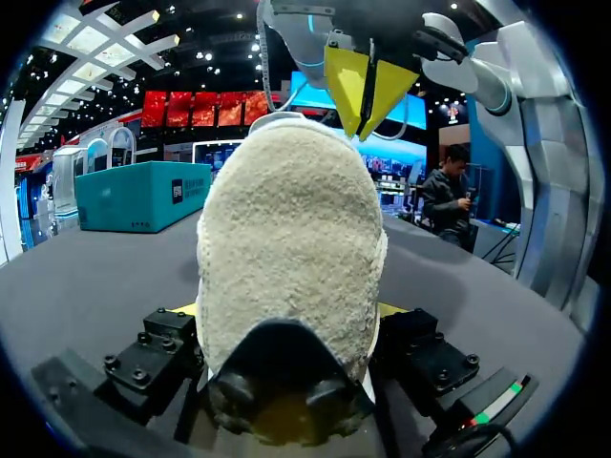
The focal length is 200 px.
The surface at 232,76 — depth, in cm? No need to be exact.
It's roughly 415 centimeters from the lens.
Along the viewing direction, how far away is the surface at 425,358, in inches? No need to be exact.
2 inches, roughly.
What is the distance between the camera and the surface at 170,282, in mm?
Approximately 177 millimeters.
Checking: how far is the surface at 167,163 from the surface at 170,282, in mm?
Straight line: 288 millimeters.
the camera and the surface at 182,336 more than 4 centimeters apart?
yes
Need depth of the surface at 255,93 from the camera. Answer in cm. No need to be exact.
Roughly 456 centimeters.
